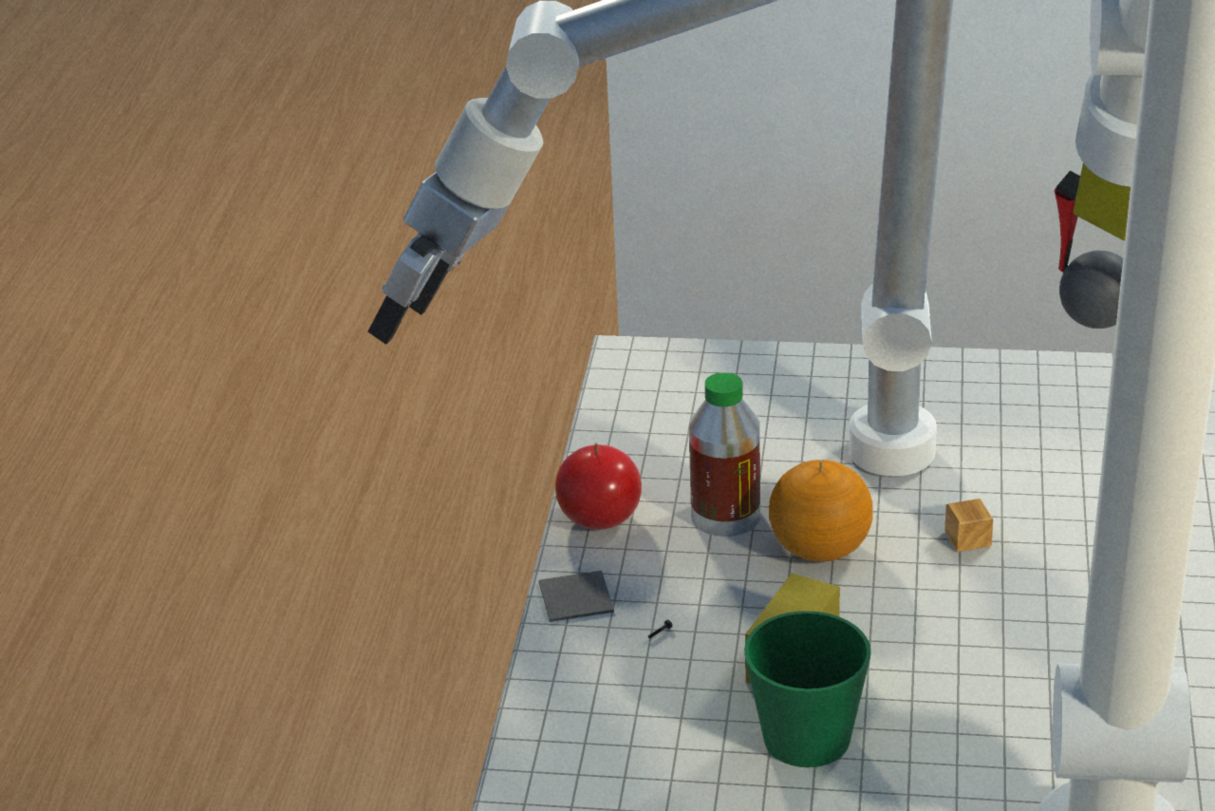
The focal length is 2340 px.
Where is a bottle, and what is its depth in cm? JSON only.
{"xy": [724, 460], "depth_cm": 185.5}
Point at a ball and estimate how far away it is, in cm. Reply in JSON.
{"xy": [1093, 289], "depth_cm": 166.9}
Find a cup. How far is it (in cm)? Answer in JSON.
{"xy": [807, 664], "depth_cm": 169.7}
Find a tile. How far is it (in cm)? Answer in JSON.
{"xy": [575, 595], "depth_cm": 183.5}
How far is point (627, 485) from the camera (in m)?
1.880
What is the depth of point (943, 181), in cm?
226.8
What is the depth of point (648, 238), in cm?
234.7
